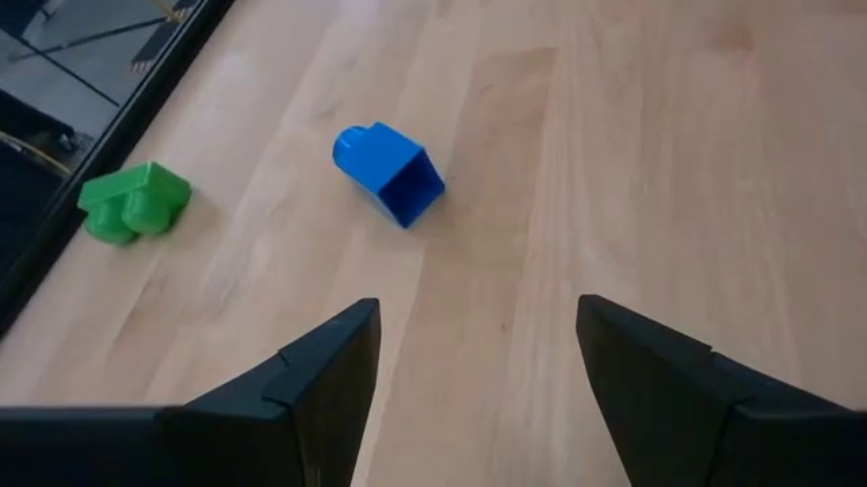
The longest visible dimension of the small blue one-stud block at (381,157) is 2.3 inches.
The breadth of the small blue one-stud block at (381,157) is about 1.2 inches.
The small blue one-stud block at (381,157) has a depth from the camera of 8.3 inches.
